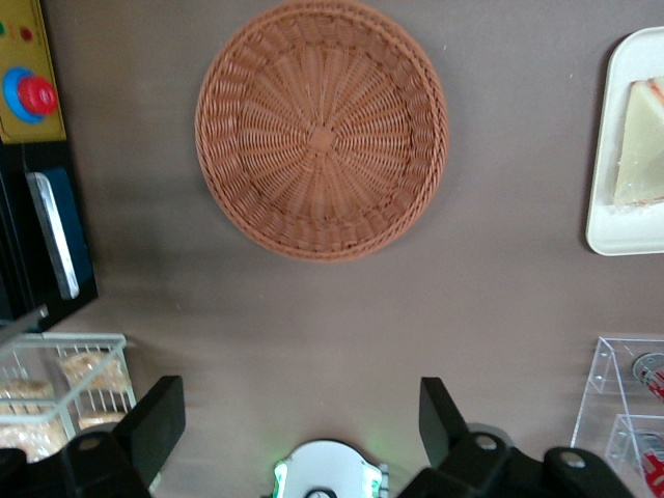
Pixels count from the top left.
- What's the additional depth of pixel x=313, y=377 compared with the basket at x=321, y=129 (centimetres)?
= 15.7
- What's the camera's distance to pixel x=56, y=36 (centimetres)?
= 49.9
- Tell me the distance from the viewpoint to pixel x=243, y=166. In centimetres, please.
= 52.4
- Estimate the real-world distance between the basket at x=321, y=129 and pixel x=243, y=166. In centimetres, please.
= 11.3
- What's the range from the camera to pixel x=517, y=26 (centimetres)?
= 45.4
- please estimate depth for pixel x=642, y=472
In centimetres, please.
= 51.3
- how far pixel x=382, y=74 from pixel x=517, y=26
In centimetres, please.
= 15.9
